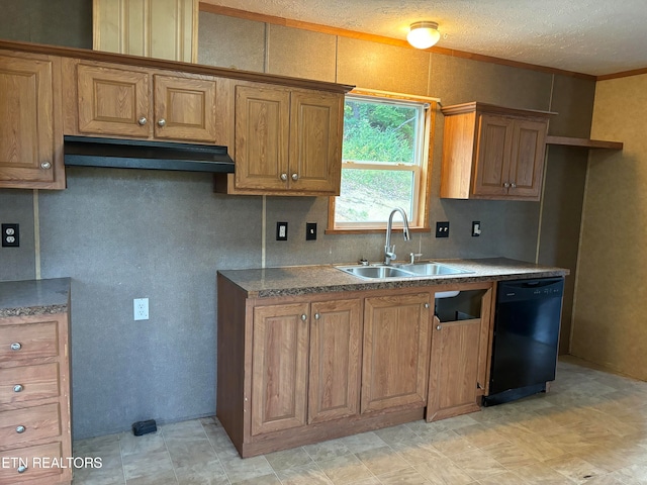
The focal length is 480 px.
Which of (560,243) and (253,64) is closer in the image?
(253,64)

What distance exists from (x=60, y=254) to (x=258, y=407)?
133cm

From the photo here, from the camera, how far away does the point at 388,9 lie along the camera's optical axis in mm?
2770

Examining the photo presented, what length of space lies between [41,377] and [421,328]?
200 centimetres

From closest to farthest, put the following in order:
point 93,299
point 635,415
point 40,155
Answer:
1. point 40,155
2. point 93,299
3. point 635,415

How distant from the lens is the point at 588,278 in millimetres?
4281

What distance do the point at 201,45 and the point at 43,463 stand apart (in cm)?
227

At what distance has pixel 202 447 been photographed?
2.68 meters

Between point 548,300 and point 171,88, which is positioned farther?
point 548,300

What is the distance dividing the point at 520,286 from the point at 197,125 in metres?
2.26

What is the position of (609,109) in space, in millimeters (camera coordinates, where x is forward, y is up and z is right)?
(4105, 1132, 2432)

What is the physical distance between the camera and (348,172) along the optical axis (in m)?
3.33

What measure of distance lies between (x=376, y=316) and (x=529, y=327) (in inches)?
47.4

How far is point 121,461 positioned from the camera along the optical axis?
2514 millimetres

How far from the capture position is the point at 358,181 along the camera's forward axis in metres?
3.38

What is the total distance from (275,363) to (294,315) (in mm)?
273

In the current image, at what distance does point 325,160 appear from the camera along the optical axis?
283 centimetres

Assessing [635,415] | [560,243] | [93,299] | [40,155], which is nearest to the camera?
[40,155]

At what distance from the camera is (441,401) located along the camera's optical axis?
120 inches

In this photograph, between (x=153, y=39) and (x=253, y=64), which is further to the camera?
(x=253, y=64)

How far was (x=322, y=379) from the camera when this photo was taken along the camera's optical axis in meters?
2.69

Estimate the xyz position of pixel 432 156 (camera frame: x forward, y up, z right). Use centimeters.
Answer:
(354, 64, 80)

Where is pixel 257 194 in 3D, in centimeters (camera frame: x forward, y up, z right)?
(270, 27, -37)
